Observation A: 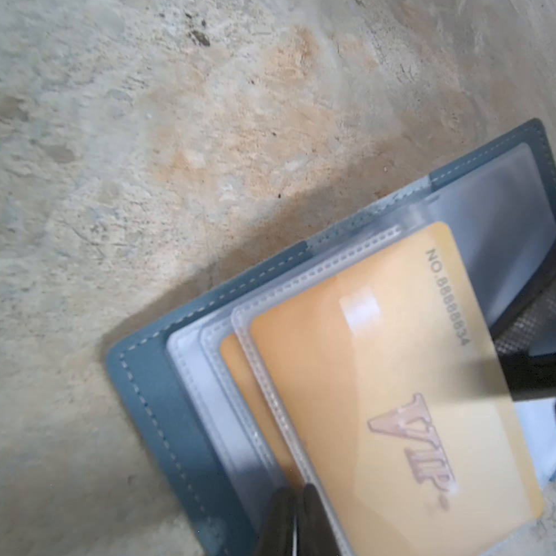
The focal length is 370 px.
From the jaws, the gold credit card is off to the right as seen in the photo.
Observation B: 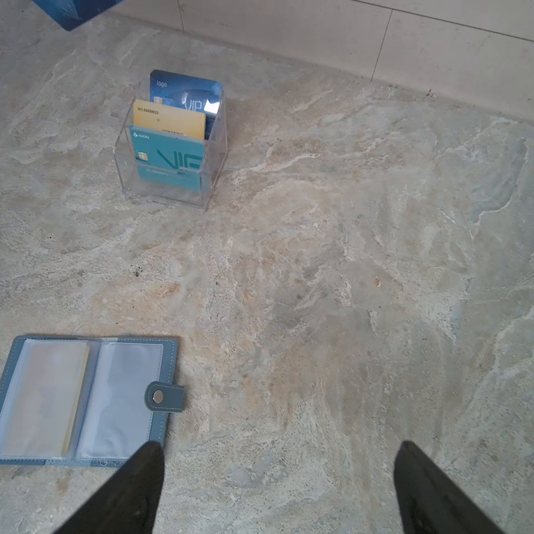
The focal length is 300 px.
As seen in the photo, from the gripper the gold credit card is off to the left.
